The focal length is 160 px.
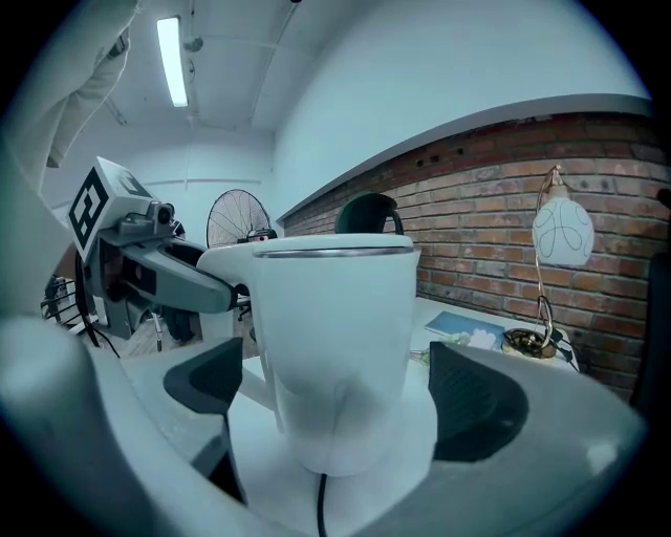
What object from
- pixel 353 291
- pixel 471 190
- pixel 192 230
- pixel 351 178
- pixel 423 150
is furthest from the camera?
pixel 192 230

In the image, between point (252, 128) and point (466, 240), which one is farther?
point (252, 128)

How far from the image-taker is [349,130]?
773 millimetres

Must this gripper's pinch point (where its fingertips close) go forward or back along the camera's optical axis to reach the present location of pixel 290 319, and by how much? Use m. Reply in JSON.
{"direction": "back", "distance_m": 0.030}

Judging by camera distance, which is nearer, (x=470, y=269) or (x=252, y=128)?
(x=470, y=269)

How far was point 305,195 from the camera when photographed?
1.360m

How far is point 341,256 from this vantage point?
0.070 m

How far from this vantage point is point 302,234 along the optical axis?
1.863m

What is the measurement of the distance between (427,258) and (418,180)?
361mm

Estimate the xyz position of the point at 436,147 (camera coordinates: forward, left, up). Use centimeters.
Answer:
(52.2, -45.0, 51.6)

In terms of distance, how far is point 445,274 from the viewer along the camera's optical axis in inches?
23.17

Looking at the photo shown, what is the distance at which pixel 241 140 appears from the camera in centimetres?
206.0

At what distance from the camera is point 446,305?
53.8 cm

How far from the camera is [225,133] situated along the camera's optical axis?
189.8cm

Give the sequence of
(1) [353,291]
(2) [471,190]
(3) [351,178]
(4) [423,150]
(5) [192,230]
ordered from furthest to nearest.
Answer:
(5) [192,230] > (3) [351,178] > (4) [423,150] > (2) [471,190] > (1) [353,291]

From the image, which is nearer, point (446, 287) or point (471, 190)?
point (471, 190)

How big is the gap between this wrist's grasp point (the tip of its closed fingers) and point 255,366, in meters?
0.298

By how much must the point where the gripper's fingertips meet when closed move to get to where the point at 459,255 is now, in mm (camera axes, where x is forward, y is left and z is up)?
(424, -507, 97)

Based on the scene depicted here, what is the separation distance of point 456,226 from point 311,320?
700 millimetres

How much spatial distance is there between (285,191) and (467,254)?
6.389ft

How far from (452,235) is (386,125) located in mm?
575

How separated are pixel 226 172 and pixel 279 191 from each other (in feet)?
3.350

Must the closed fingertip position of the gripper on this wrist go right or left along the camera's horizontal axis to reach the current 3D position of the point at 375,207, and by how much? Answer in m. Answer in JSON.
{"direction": "right", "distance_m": 0.148}

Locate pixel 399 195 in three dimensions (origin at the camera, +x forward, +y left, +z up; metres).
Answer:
(0.730, -0.339, 0.357)

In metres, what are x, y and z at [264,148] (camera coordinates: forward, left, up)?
(2.290, 1.187, 2.065)

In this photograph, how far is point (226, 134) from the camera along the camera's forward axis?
1910 millimetres

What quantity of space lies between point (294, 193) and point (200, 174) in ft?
5.785
